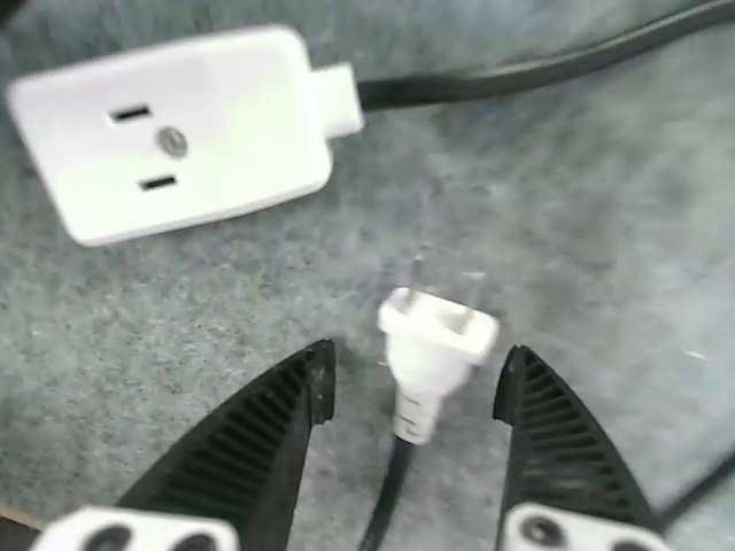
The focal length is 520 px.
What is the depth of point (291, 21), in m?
0.099
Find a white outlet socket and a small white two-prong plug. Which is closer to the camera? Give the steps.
White outlet socket: at (172, 132), depth ≈ 8.7 cm
Small white two-prong plug: at (434, 342), depth ≈ 11.4 cm
Comparison: 8.7 < 11.4
Closer to the camera: white outlet socket
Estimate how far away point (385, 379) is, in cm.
12.8
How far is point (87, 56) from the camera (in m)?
0.099
